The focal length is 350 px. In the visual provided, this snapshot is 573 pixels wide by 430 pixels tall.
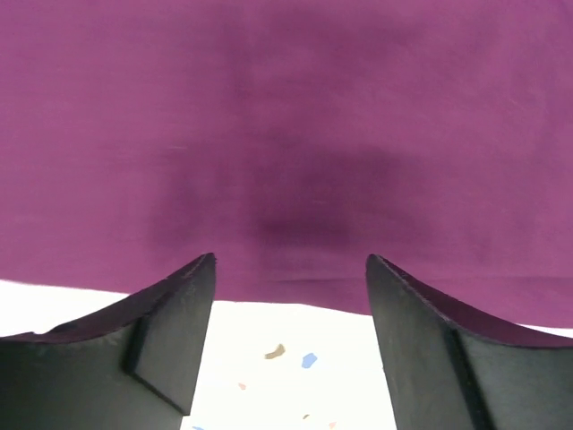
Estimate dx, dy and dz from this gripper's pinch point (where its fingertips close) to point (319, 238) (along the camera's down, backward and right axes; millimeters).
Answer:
(-8, -37, 15)

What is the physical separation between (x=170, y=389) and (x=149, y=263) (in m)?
0.113

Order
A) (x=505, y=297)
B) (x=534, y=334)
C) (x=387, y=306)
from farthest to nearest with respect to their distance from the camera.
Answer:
1. (x=505, y=297)
2. (x=387, y=306)
3. (x=534, y=334)

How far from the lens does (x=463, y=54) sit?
0.151m

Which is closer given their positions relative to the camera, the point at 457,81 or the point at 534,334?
the point at 534,334

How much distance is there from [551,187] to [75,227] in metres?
0.247

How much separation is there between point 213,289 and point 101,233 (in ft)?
0.282

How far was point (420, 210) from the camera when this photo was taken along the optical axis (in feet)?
0.585

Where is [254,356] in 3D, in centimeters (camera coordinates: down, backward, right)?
(8.7, -22.3, -2.5)

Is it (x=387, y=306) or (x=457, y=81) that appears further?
(x=457, y=81)

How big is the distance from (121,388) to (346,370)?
183 millimetres

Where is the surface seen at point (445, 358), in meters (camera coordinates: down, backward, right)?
(0.029, -0.072, 0.031)

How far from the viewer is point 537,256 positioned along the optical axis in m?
0.188

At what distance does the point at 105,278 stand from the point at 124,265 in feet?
0.050

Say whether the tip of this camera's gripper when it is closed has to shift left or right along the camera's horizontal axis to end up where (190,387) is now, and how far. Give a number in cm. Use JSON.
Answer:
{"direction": "left", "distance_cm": 3.2}

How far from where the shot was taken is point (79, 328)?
0.237 ft

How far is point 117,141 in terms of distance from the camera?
0.169 m

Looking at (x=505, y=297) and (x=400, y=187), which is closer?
(x=400, y=187)

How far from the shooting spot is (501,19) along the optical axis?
145mm

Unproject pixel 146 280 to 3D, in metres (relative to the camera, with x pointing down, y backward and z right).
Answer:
(0.034, -0.198, -0.083)

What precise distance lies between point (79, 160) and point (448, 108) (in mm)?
179

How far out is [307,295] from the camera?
201 mm

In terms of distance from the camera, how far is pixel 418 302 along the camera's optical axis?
91 millimetres

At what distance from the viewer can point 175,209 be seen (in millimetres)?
181

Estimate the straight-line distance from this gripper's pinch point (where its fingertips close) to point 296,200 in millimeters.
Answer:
40

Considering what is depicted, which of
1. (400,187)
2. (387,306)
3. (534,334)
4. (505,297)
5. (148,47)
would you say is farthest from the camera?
(505,297)

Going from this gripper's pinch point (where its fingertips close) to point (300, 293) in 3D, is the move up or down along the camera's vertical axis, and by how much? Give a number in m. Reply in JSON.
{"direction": "down", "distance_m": 0.024}
